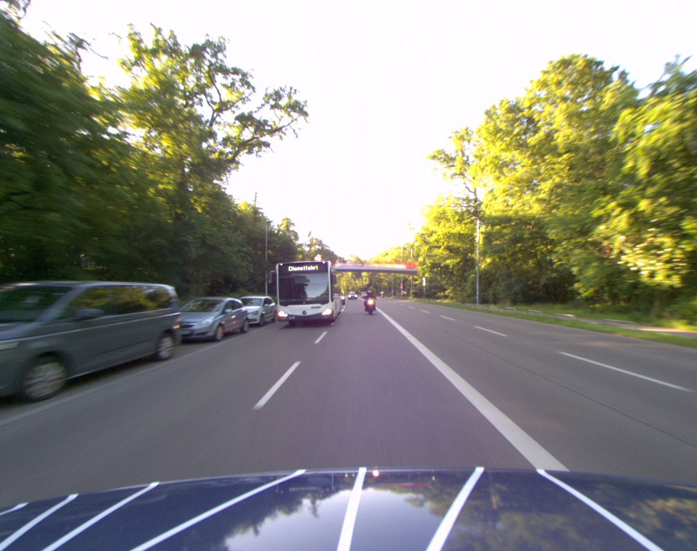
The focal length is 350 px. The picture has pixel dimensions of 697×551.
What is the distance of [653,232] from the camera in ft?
45.1

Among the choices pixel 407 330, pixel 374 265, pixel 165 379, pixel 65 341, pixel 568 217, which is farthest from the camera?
pixel 374 265

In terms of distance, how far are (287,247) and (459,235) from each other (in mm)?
21252

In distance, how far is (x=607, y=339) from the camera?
968 cm

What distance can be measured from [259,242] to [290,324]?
1962 centimetres

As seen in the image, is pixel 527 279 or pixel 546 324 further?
pixel 527 279

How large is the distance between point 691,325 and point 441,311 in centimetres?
1332

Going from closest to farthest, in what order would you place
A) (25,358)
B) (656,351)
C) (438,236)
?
(25,358), (656,351), (438,236)

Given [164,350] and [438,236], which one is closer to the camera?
[164,350]

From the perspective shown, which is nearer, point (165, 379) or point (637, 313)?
point (165, 379)

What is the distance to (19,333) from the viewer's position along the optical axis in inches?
214

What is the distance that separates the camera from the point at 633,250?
14530 millimetres

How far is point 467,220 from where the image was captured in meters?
47.6

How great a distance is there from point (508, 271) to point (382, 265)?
112 feet

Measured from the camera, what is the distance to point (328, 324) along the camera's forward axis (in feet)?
58.5

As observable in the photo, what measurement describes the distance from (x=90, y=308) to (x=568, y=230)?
21.0m

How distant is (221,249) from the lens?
18904 mm

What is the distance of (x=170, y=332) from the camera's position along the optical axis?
343 inches

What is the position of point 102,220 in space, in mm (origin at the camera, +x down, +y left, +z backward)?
(-1884, 8569, -12675)

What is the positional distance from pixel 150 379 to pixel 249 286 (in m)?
25.7

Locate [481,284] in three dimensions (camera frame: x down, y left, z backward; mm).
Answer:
(944, -13800, -35224)

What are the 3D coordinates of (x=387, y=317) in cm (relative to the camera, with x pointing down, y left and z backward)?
(253, -243, -2050)

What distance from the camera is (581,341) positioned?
31.7 ft
